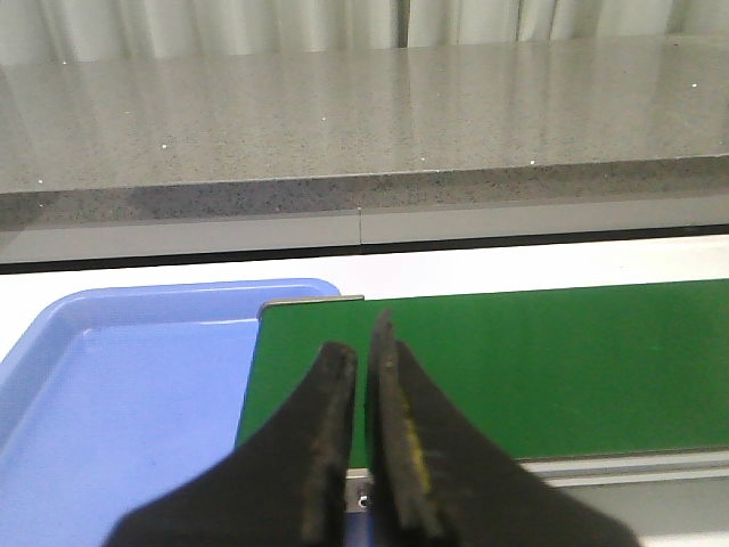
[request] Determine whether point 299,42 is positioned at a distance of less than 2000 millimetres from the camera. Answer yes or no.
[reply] yes
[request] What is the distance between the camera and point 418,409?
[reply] 8.6 centimetres
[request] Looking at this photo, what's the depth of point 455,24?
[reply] 108.6 centimetres
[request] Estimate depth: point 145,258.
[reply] 61.6 centimetres
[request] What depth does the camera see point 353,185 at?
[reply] 57.3 centimetres
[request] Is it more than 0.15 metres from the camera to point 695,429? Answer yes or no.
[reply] yes
